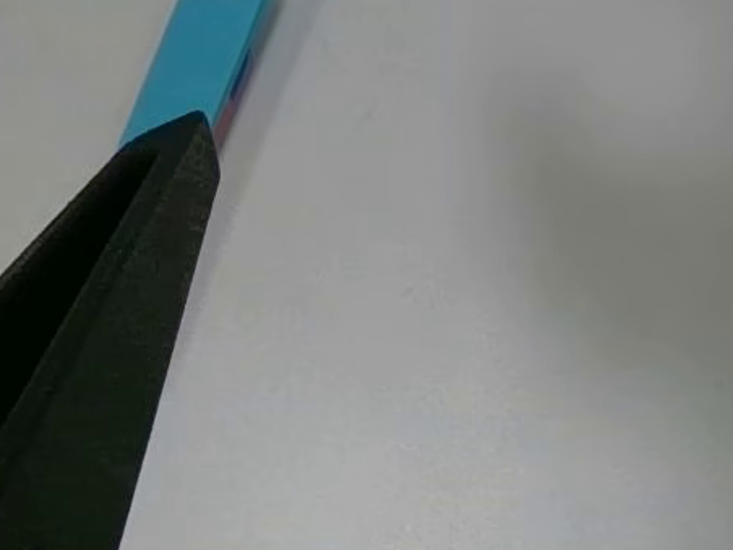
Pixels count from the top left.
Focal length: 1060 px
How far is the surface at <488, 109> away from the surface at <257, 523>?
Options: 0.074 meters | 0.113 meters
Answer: 0.113 meters
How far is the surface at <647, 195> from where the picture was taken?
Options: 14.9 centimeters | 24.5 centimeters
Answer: 24.5 centimeters
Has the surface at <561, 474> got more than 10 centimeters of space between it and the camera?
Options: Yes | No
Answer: Yes
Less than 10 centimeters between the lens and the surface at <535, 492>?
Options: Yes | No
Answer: No
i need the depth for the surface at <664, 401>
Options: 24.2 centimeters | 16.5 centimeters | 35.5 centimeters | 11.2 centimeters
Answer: 24.2 centimeters
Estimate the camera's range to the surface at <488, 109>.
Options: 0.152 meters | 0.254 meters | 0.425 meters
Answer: 0.254 meters
